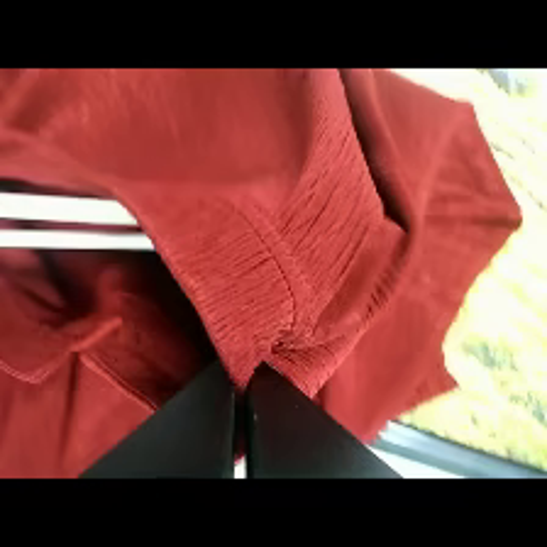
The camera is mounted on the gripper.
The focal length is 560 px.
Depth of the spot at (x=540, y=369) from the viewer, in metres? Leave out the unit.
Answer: 0.430
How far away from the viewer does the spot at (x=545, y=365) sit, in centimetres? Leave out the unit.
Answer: 42.9
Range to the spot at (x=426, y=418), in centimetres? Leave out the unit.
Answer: 44.2
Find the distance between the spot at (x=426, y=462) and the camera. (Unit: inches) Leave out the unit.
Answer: 17.6
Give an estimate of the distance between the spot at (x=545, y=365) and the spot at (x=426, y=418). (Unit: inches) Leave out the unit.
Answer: 3.9
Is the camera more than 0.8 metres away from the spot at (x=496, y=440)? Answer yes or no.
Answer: no
